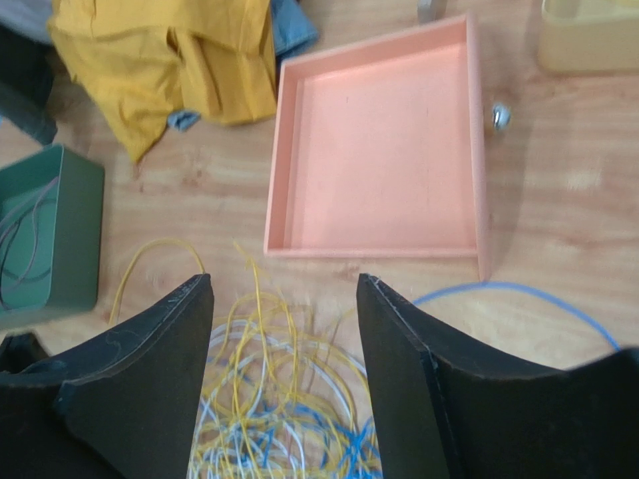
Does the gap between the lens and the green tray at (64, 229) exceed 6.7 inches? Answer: Yes.
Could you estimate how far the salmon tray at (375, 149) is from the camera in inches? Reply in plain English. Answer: The salmon tray at (375, 149) is at a depth of 14.5 inches.
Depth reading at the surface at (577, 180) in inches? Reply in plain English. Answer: The range from the camera to the surface at (577, 180) is 12.2 inches.
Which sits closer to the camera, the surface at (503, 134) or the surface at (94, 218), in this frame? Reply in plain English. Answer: Comparing the surface at (503, 134) with the surface at (94, 218), the nearer to the camera is the surface at (503, 134).
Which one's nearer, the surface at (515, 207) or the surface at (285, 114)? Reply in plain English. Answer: Between the surface at (515, 207) and the surface at (285, 114), the one closer to the camera is the surface at (515, 207).
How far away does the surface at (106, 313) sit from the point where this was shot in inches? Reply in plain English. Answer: From the lens, the surface at (106, 313) is about 17.0 inches away.
